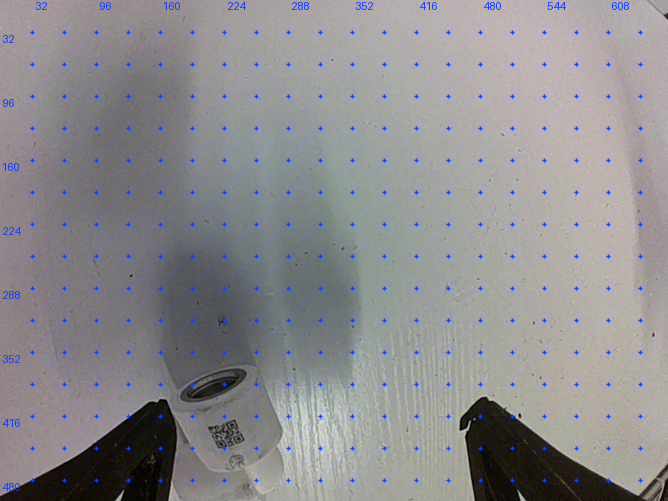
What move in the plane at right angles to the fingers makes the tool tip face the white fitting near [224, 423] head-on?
Left by 3.4 cm, then down by 1.3 cm

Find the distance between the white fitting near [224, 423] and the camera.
About 10.7 cm

